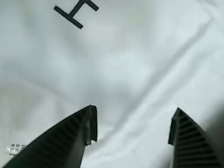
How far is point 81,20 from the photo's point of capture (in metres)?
0.159

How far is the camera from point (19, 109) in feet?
0.614

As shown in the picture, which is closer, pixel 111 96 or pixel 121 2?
pixel 121 2

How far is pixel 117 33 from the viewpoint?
162 mm

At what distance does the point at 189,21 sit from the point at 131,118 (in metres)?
0.081

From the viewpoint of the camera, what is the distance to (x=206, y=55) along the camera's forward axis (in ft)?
0.552

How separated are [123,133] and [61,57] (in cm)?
7.7

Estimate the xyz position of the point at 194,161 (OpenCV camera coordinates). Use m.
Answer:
(0.030, 0.029, 0.091)

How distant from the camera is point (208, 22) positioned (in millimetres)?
159

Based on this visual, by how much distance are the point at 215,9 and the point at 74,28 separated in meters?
0.091

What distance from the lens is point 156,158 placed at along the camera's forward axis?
205mm

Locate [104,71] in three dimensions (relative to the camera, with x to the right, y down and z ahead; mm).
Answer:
(-5, -9, 173)

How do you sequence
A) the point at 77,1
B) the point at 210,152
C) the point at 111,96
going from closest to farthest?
the point at 210,152
the point at 77,1
the point at 111,96

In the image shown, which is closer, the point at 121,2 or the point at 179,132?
the point at 179,132

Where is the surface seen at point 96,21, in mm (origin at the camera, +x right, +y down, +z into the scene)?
(-10, -40, 159)

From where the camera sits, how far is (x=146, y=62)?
17.0 centimetres

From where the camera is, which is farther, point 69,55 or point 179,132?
point 69,55

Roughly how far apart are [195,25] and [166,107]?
2.45 inches

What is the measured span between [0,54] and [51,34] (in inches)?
1.55

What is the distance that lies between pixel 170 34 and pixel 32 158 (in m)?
0.115

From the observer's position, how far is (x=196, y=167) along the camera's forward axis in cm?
8.8

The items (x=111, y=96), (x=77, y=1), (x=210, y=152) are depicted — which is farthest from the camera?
(x=111, y=96)

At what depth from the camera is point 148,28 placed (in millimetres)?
161
